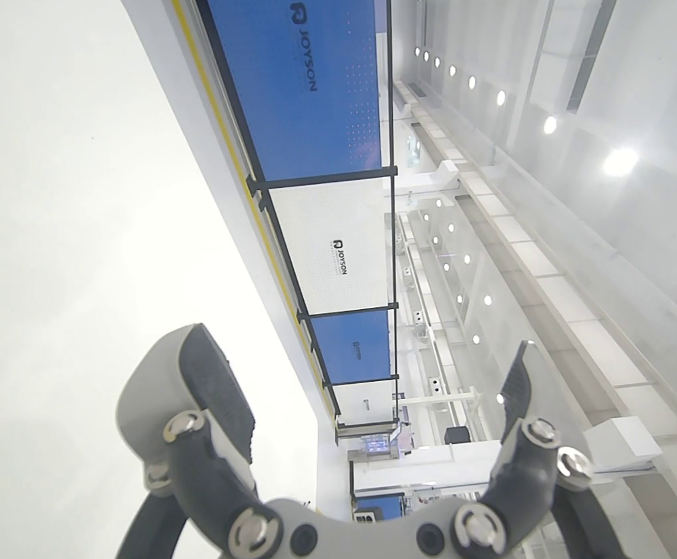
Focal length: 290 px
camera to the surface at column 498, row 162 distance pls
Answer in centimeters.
491.3 centimeters
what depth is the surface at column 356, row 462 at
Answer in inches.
135.2 inches
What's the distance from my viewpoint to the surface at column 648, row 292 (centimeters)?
280.8 centimeters
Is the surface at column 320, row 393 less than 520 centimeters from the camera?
Yes
